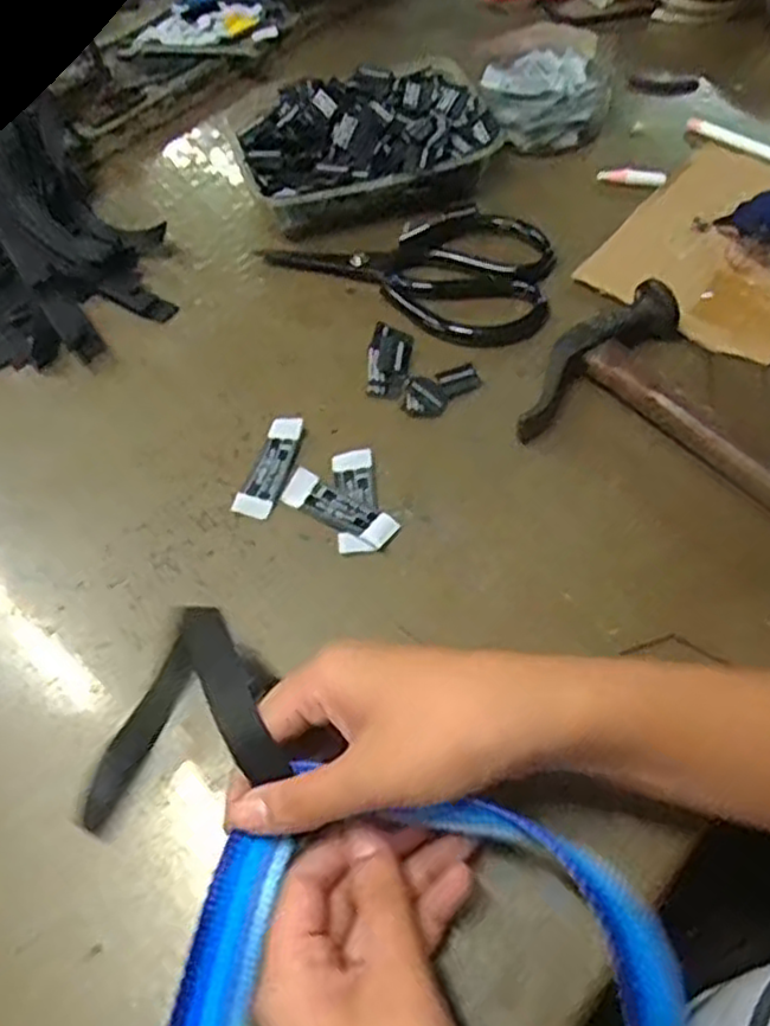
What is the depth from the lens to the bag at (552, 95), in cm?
58.0
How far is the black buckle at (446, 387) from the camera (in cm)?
46.1
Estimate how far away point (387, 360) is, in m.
0.463
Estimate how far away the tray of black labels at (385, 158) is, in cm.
54.9
